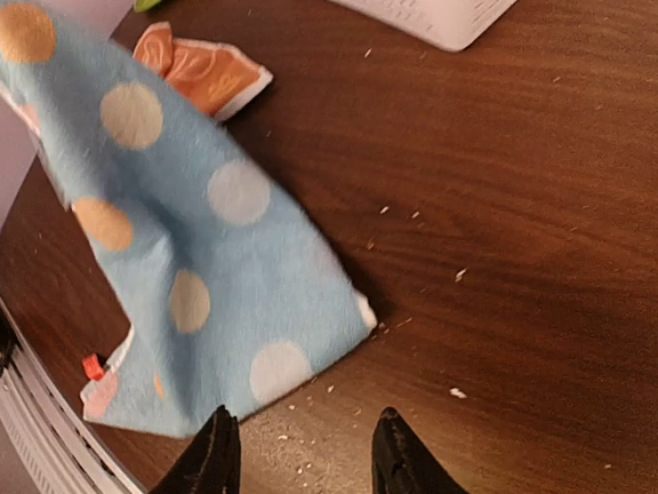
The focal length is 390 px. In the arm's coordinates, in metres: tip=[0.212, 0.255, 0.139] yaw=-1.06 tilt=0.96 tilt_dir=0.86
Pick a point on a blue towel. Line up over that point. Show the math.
Blue towel: at (240, 302)
Where the gripper would land: (406, 408)
Offset right in the picture ≈ -0.103 m
Offset up in the picture ≈ 0.074 m
Picture right, in the arm's axes = (cos(yaw), sin(yaw)) = (cos(-1.06), sin(-1.06)) = (0.489, -0.872)
Picture up, in the arm's axes = (-sin(yaw), cos(yaw)) = (0.872, 0.489)
Move = offset right × picture right + offset up × picture up = -0.103 × (0.489, -0.872) + 0.074 × (0.872, 0.489) = (0.014, 0.126) m
Goal = tip + move = (0.212, 0.255) + (0.014, 0.126) = (0.226, 0.381) m
Distance to move = √(0.014² + 0.126²) = 0.127 m
Already lined up (within 0.02 m)? 0.127 ≥ 0.02, so no
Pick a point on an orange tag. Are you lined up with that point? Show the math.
Orange tag: at (93, 369)
Where the gripper would land: (406, 408)
Offset right in the picture ≈ -0.273 m
Offset up in the picture ≈ 0.024 m
Picture right, in the arm's axes = (cos(yaw), sin(yaw)) = (cos(-1.06), sin(-1.06)) = (0.489, -0.872)
Picture up, in the arm's axes = (-sin(yaw), cos(yaw)) = (0.872, 0.489)
Move = offset right × picture right + offset up × picture up = -0.273 × (0.489, -0.872) + 0.024 × (0.872, 0.489) = (-0.113, 0.250) m
Goal = tip + move = (0.212, 0.255) + (-0.113, 0.250) = (0.099, 0.505) m
Distance to move = √((-0.113)² + 0.250²) = 0.274 m
Lined up (within 0.02 m)? 0.274 ≥ 0.02, so no
